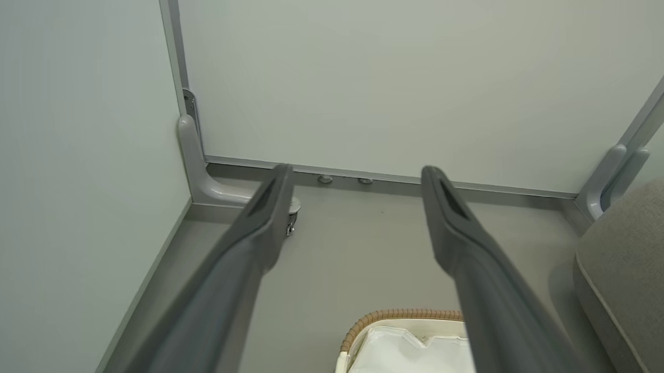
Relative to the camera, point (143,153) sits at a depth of 436mm.
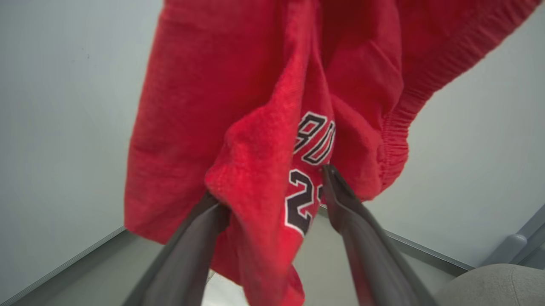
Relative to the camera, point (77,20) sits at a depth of 351mm.
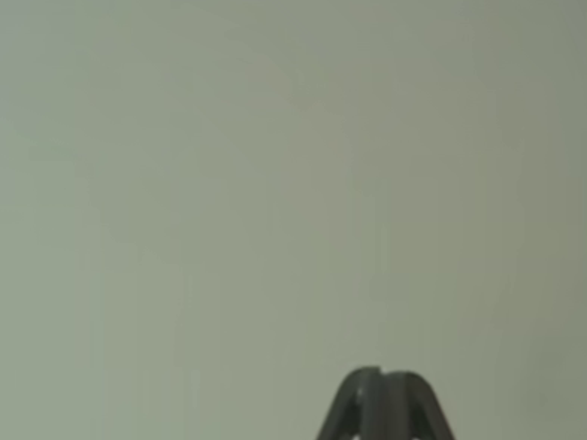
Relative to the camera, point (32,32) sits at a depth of 608mm.
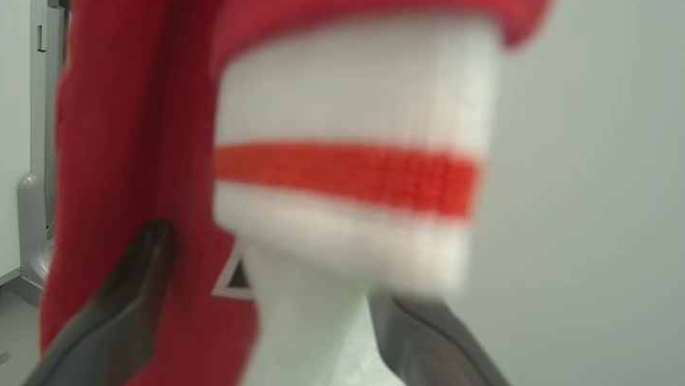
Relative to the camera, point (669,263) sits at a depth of 586mm.
